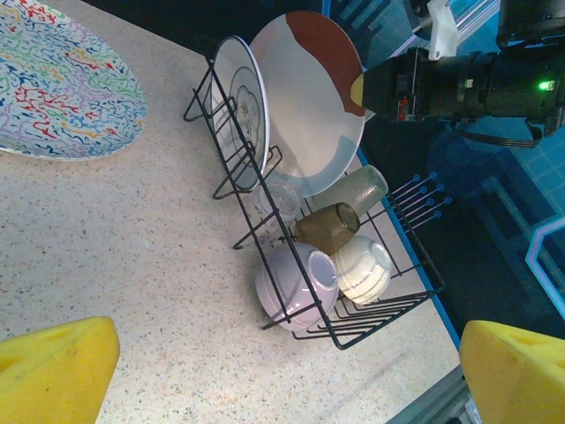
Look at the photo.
Q: How far away does the surface at 450,14 sit from the point where this was shot?
A: 32.9 cm
Q: How far away does the surface at 197,247 sit from the point where this was shot?
A: 42.6 cm
Q: How far away does the surface at 146,80 sit from the point where this was shot?
A: 52.7 cm
Q: How far away does the surface at 174,166 sit from the point where this was shot?
A: 47.2 cm
Q: How far away does the surface at 538,381 sit from the point where this was shot?
A: 6.6 cm
Q: How far away does the surface at 61,184 sit from the point where this was shot?
A: 35.3 cm
